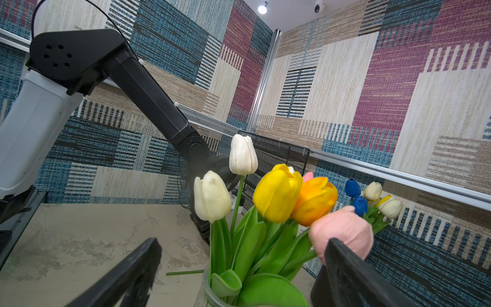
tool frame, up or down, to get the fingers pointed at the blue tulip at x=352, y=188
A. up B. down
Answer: B. down
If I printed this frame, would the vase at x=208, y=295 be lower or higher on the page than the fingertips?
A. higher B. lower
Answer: B. lower
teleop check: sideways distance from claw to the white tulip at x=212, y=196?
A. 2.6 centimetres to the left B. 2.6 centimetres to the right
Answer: A. 2.6 centimetres to the left
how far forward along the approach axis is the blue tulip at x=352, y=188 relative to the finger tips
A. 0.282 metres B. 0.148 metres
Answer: A. 0.282 metres
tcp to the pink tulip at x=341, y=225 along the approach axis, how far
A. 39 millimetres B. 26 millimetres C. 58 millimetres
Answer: B. 26 millimetres
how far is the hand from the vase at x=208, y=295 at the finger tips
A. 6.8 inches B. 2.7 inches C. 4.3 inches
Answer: C. 4.3 inches
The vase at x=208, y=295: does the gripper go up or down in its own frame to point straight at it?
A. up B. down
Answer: B. down
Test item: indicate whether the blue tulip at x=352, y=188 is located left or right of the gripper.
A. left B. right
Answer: B. right
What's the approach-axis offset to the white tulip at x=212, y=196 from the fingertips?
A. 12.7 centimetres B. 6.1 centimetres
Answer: B. 6.1 centimetres
